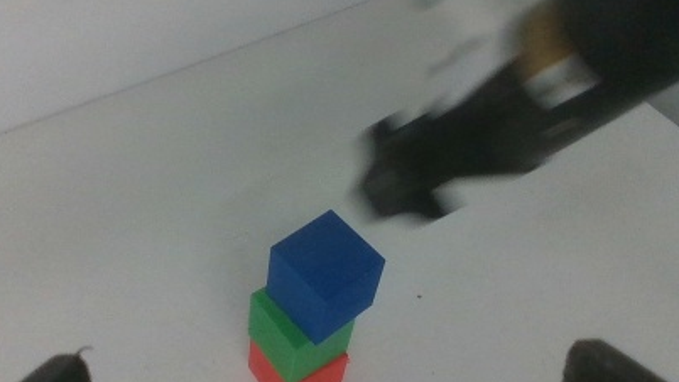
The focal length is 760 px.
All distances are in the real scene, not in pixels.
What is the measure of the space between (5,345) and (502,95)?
42.6 centimetres

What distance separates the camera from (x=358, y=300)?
0.470 m

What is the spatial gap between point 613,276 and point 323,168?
0.901 ft

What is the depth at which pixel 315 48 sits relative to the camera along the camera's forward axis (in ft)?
2.767

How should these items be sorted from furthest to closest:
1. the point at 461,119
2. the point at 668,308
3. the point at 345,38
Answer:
the point at 345,38 → the point at 668,308 → the point at 461,119

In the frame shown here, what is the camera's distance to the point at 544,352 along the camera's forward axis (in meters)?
0.619

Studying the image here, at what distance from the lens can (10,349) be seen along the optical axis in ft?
1.863

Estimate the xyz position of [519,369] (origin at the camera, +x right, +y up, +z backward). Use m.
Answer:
(0.141, -0.140, -0.606)

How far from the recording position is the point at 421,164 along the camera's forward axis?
0.373 metres

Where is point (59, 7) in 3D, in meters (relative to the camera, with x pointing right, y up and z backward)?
(-0.242, 0.159, -0.659)

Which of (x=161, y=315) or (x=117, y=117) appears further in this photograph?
(x=117, y=117)

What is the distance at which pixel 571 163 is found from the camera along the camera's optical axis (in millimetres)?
765

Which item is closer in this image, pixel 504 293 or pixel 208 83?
pixel 504 293

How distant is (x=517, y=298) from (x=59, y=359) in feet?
1.883

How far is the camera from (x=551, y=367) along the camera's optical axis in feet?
2.004

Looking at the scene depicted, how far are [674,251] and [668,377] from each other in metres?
0.134

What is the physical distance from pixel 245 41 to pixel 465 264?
1.149 ft

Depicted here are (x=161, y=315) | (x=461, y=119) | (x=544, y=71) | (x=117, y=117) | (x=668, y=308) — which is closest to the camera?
(x=544, y=71)

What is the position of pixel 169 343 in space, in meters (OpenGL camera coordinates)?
(-0.132, -0.119, -0.586)

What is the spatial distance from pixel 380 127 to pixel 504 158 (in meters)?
0.061

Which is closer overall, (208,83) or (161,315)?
(161,315)

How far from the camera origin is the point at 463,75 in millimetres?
357

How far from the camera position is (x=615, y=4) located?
0.940ft
